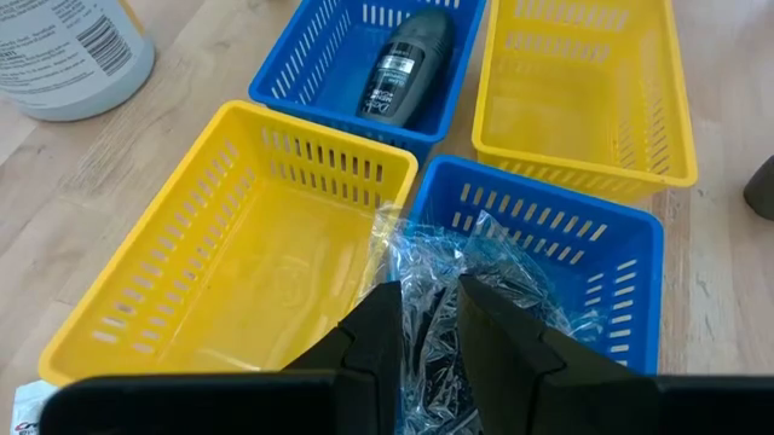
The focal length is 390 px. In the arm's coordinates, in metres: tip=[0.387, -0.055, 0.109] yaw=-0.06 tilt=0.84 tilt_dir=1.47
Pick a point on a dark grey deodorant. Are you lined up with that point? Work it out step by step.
Dark grey deodorant: at (405, 67)
Going straight down, the gripper lands at: (412, 325)
Offset right in the image ≈ 0.003 m
Offset up in the image ≈ 0.170 m
Image right, in the arm's axes = (cos(yaw), sin(yaw)) = (cos(-0.06), sin(-0.06)) = (0.998, -0.060)
Image up, in the arm's axes = (-sin(yaw), cos(yaw)) = (0.060, 0.998)
Move = offset right × image right + offset up × image up = 0.003 × (0.998, -0.060) + 0.170 × (0.060, 0.998) = (0.013, 0.169) m
Goal = tip + move = (0.387, -0.055) + (0.013, 0.169) = (0.400, 0.114) m
Distance to move = √(0.013² + 0.169²) = 0.169 m
Lined up (within 0.02 m)? 0.169 ≥ 0.02, so no
